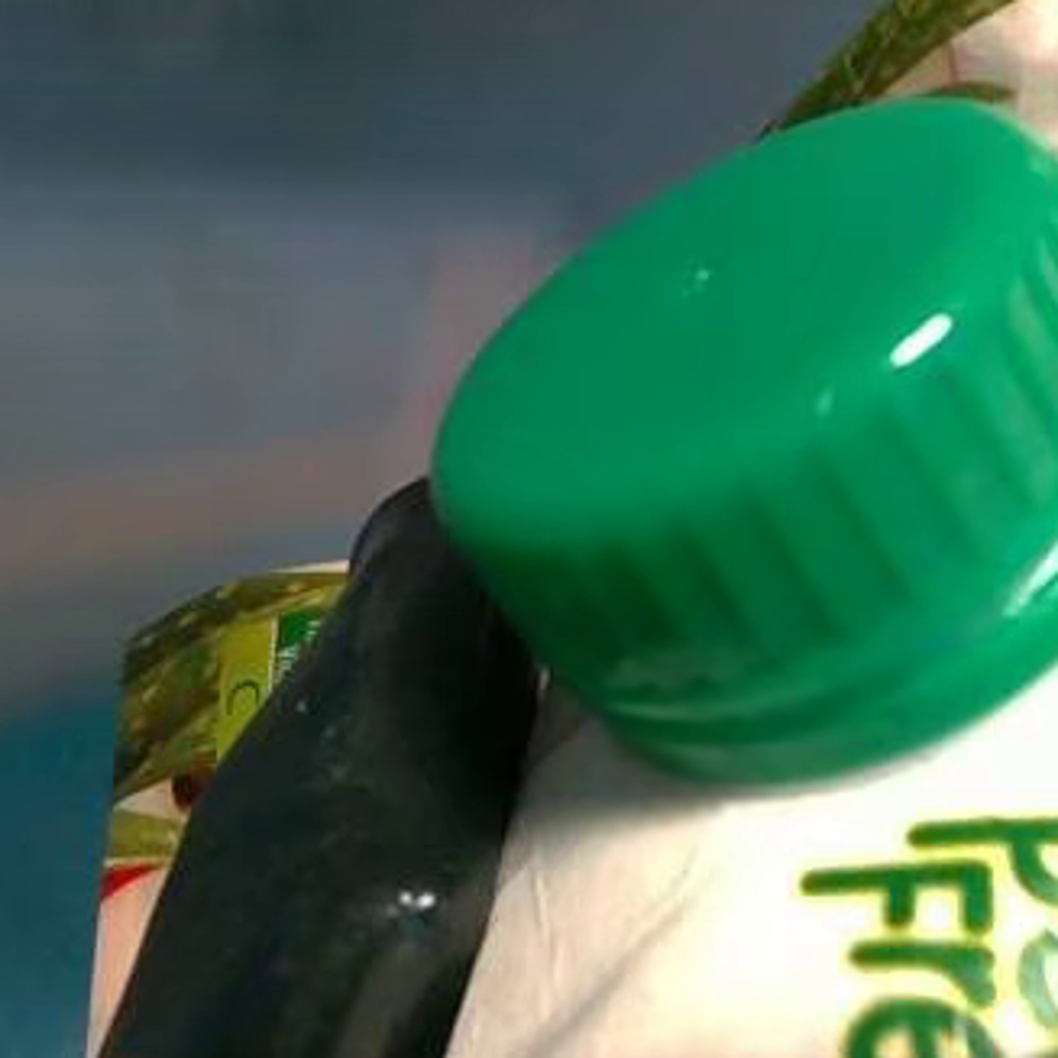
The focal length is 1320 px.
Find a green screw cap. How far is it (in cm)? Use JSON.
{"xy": [807, 467], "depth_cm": 5.5}
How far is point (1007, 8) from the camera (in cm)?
6.8
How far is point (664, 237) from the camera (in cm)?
6.7
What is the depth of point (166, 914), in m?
0.06
